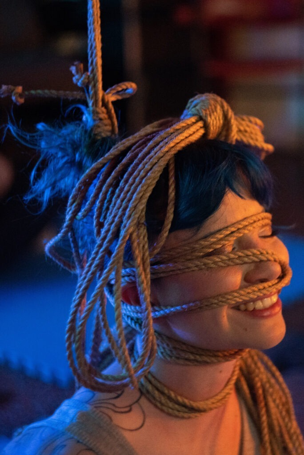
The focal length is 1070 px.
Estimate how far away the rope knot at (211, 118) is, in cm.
106.0
